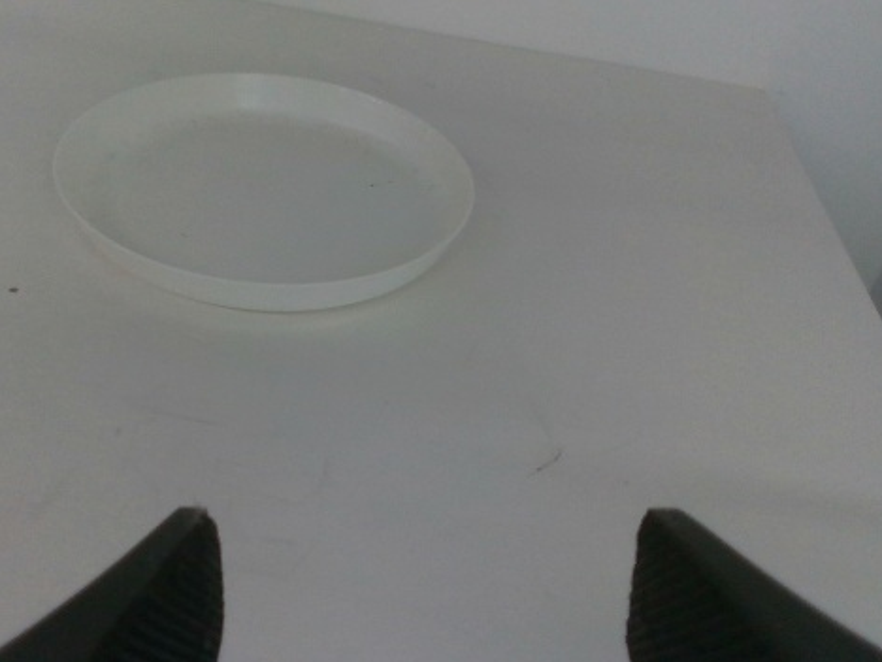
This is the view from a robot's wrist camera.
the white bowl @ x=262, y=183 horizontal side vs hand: Left
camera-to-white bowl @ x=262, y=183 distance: 0.41 m
